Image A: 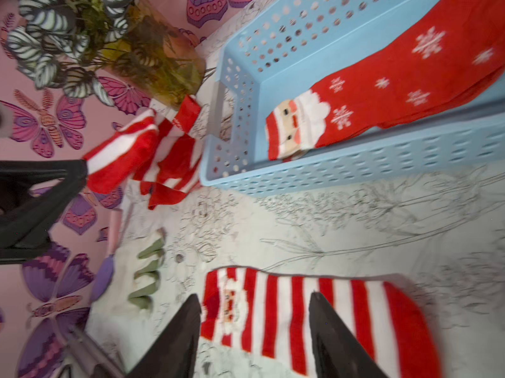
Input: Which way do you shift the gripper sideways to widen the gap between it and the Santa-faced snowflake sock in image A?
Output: left
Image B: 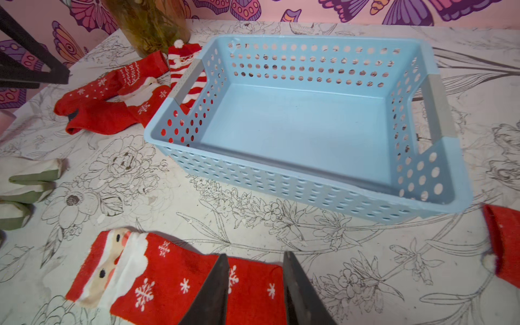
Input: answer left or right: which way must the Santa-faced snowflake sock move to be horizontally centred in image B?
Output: right
